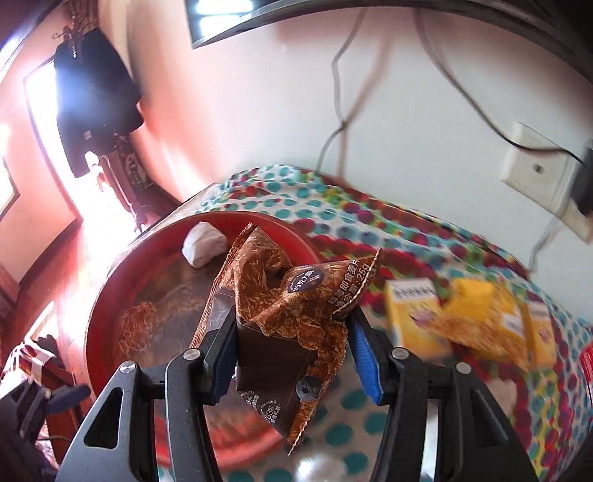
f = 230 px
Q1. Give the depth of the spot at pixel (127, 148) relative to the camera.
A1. Approximately 164.2cm

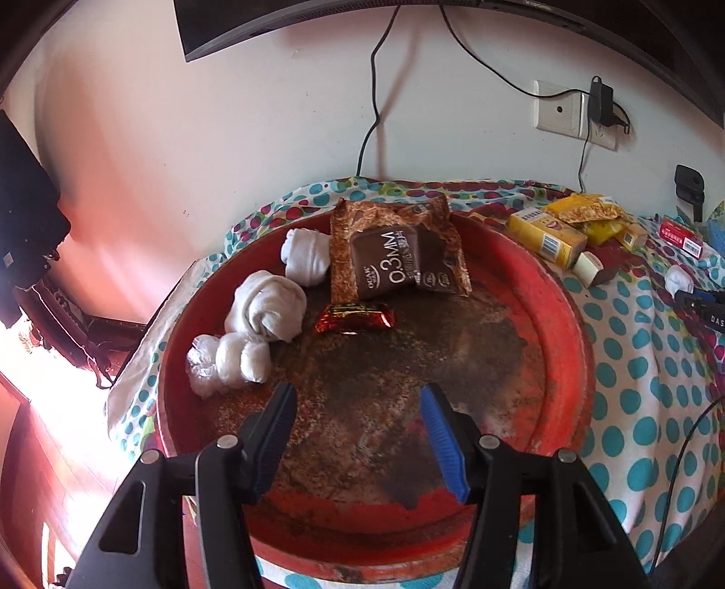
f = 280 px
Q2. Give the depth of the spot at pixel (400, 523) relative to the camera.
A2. Approximately 12.3cm

